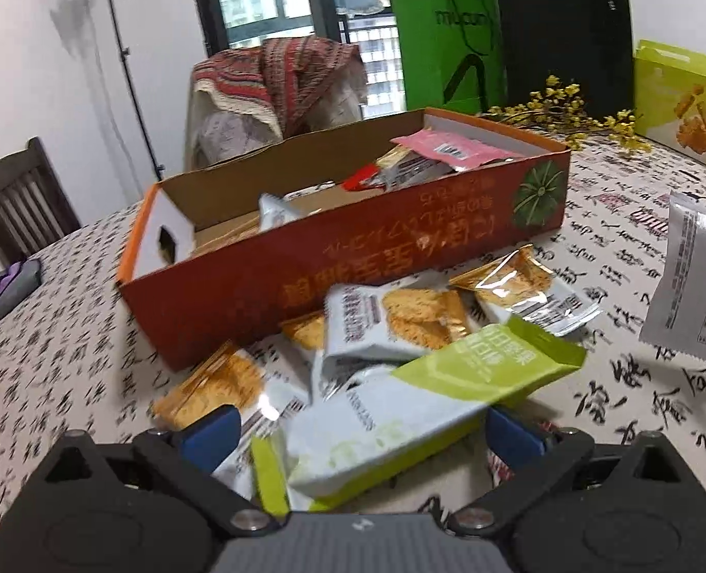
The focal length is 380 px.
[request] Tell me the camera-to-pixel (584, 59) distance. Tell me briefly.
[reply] I'd estimate 19.7 in.
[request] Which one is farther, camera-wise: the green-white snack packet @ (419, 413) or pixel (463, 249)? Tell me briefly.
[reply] I think pixel (463, 249).
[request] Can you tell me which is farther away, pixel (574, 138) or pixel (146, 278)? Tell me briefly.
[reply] The farther one is pixel (574, 138).
